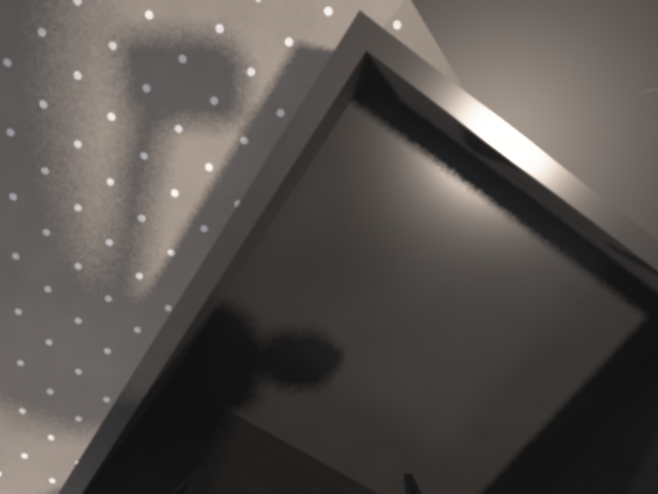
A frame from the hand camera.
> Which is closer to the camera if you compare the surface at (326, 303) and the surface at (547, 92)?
The surface at (547, 92).
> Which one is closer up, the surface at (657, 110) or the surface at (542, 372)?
The surface at (657, 110).
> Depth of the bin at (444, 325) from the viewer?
About 22.0 cm.
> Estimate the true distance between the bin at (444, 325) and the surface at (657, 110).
About 13.9 cm.
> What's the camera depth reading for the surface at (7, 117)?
About 21.2 cm.
